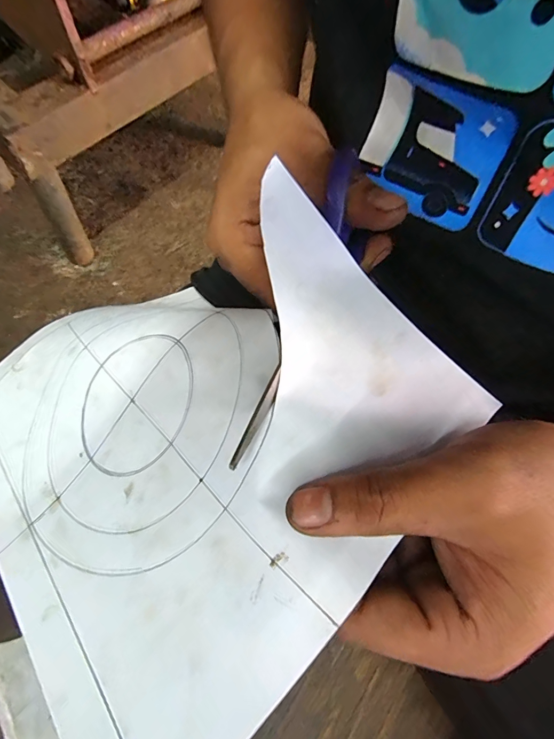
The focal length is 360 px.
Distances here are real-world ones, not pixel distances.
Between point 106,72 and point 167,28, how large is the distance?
14.9 centimetres

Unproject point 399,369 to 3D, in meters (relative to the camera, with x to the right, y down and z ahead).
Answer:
(0.052, 0.003, 0.158)

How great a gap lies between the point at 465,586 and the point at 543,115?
18.7 centimetres

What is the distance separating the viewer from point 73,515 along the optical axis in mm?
167

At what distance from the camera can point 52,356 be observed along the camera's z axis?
0.233 m

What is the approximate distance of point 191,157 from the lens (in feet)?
3.531

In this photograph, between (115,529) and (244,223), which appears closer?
(115,529)

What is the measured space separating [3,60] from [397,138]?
1541 mm

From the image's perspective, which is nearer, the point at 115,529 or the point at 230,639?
the point at 230,639

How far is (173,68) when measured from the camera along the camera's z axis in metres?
0.758

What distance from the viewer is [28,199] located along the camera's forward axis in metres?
0.962

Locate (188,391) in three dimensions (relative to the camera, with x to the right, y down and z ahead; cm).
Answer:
(-4.2, 1.3, 16.8)

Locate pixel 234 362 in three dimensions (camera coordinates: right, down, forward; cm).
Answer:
(-2.0, -0.1, 16.4)

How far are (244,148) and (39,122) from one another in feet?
2.087

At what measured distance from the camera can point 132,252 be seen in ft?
3.005

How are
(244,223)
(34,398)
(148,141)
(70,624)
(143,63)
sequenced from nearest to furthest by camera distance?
(70,624), (244,223), (34,398), (143,63), (148,141)

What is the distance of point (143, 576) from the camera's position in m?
0.138

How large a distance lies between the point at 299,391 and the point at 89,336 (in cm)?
15.6

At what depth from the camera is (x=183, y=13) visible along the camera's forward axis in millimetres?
746

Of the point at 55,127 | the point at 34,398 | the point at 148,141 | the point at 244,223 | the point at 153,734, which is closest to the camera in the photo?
the point at 153,734

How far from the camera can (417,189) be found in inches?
8.23

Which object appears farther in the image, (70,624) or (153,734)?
(70,624)

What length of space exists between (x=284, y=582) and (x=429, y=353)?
0.111m
